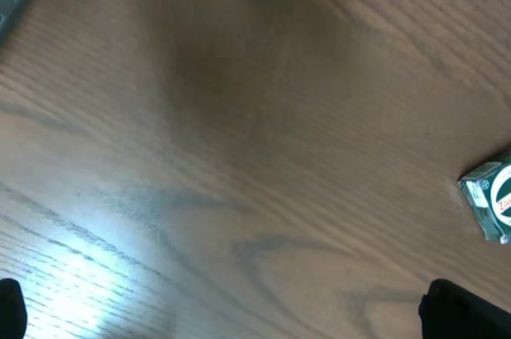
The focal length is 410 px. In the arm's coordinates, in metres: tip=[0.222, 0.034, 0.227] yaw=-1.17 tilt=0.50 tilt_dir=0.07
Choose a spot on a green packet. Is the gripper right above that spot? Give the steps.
Green packet: at (505, 187)
Spot straight below the gripper: (166, 203)
Gap right in the picture ≈ 0.286 m
Gap up in the picture ≈ 0.014 m
Picture right, in the arm's axes = (cos(yaw), sin(yaw)) = (cos(-1.17), sin(-1.17)) = (0.390, -0.921)
Picture up, in the arm's axes = (-sin(yaw), cos(yaw)) = (0.921, 0.390)
Move = gap right * picture right + gap up * picture up = 0.286 * (0.390, -0.921) + 0.014 * (0.921, 0.390) = (0.124, -0.258) m
Goal = tip + move = (0.222, 0.034) + (0.124, -0.258) = (0.346, -0.224) m
Distance to move = sqrt(0.124^2 + (-0.258)^2) = 0.286 m
Lined up (within 0.02 m)? 0.286 >= 0.02, so no
